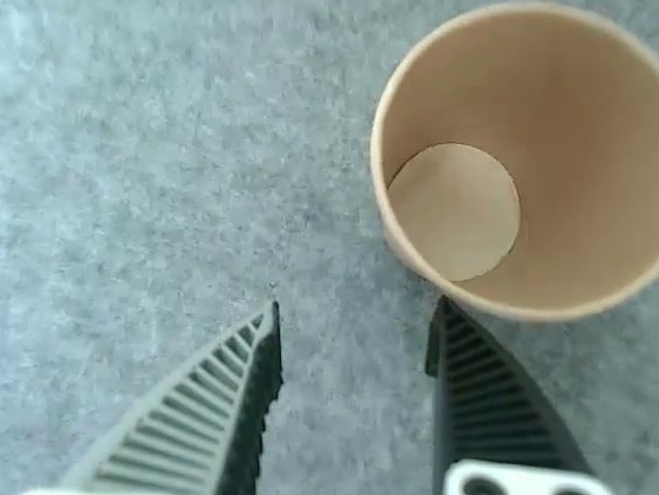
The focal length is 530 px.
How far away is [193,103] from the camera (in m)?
0.208

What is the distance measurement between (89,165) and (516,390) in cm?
17.1

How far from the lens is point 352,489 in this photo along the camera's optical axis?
189mm

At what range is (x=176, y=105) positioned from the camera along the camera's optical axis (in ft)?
0.680

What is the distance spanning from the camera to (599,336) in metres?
0.204

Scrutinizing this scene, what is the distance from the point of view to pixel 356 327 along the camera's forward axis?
19.8cm

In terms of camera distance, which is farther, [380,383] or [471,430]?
[380,383]

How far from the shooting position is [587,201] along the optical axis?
162mm

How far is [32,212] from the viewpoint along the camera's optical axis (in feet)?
0.647

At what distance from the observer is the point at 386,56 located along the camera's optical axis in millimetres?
217

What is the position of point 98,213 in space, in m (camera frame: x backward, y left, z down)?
(-0.199, 0.085, -0.013)

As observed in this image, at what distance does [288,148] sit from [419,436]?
0.119m

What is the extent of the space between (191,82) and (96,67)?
0.036 meters

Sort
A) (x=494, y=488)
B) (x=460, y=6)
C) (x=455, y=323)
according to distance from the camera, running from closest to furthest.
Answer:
(x=494, y=488) → (x=455, y=323) → (x=460, y=6)

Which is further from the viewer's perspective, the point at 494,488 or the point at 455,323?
the point at 455,323

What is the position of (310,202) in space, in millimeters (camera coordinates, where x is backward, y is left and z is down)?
(-205, 7, -17)

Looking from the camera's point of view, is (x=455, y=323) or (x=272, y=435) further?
(x=272, y=435)

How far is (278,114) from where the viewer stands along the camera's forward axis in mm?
210

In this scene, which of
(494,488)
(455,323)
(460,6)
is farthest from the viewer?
(460,6)

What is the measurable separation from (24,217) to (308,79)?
0.118 m

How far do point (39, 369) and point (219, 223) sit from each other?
0.264 feet

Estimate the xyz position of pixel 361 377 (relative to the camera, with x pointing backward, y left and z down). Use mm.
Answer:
(-196, -12, 48)

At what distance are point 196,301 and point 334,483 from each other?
82 mm
